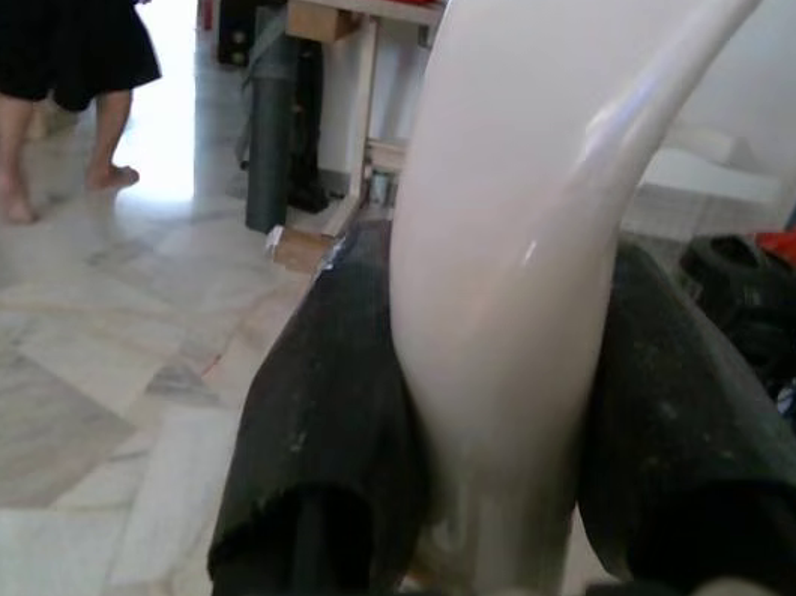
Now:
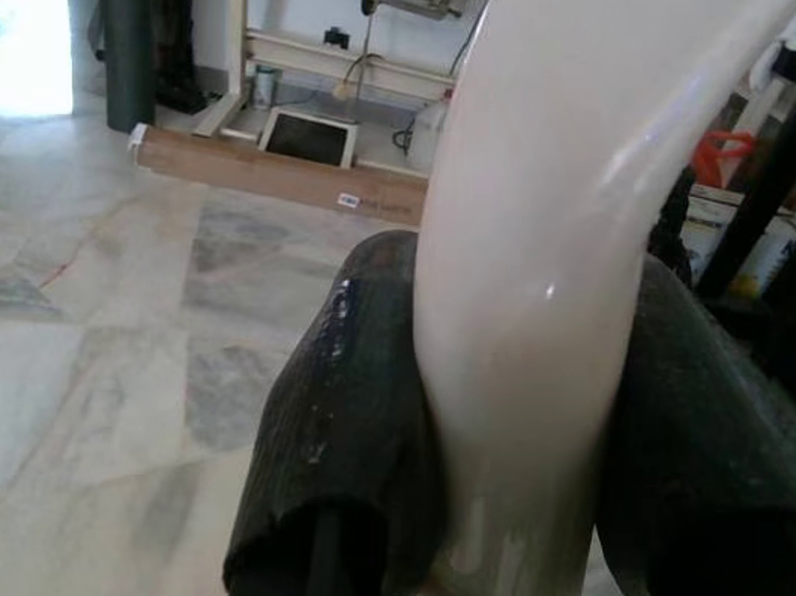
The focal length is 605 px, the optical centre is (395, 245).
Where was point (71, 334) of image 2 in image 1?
[229, 417]
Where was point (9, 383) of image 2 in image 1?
[182, 462]
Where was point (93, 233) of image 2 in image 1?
[241, 325]
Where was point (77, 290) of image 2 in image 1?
[231, 378]
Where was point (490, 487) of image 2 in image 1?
on the gripper
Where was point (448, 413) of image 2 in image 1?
on the gripper
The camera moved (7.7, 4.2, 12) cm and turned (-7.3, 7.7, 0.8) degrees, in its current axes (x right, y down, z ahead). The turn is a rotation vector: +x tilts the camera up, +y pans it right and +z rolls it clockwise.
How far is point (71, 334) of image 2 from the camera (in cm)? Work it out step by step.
Match in image 1: (229, 417)
Lens distortion: small
Without the rotation = (229, 417) rotated by (7.3, -7.7, -0.8) degrees = (146, 345)
Disparity in x = 146 - 71 = 75 px
Pixels from centre = 146 - 395 = -249 px
Depth = (focal length · move right - pixels from centre · move ahead) / disparity = (605 · 7.7 - (-249) · 12) / 75 = (4658.5 - (-2988)) / 75 = 7646.5 / 75 = 102.0 cm
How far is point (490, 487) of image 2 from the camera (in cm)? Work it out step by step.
Match in image 1: it moves with the camera, so can't triangulate
Depth by eye ≈ 6.2 cm
